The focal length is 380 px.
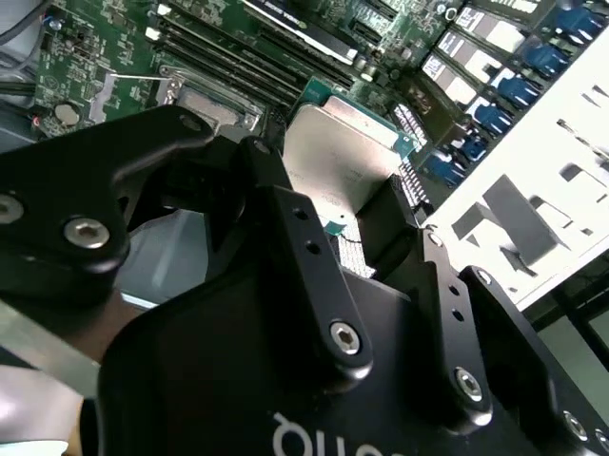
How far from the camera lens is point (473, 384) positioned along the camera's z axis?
75 mm

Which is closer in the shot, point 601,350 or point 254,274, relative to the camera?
point 254,274

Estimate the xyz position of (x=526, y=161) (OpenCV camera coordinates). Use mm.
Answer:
(238, -69, 397)

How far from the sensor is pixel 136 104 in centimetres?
34.3

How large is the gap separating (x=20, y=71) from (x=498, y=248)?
54.7cm

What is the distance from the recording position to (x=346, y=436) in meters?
0.061

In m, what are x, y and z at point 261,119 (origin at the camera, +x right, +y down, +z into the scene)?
(-0.038, -0.100, 0.352)

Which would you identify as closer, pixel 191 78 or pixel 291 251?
pixel 291 251

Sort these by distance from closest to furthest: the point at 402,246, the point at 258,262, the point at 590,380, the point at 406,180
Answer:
the point at 258,262, the point at 402,246, the point at 406,180, the point at 590,380

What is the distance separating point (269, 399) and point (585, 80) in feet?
0.708

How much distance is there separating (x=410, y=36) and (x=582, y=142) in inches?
8.73

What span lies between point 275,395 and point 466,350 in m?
0.046

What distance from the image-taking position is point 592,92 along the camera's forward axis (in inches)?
13.05

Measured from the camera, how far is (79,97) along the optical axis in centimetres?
33.7

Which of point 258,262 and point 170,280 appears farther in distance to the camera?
point 170,280

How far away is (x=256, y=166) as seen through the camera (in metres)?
0.102

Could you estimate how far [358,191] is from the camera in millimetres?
152

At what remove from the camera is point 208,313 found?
0.223 ft

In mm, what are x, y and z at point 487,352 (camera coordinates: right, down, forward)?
(54, 37, 110)

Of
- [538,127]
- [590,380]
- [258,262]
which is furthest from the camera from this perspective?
[590,380]

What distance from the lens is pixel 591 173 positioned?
1.330 ft

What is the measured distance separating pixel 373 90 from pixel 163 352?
0.324 m

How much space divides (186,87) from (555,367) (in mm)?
328
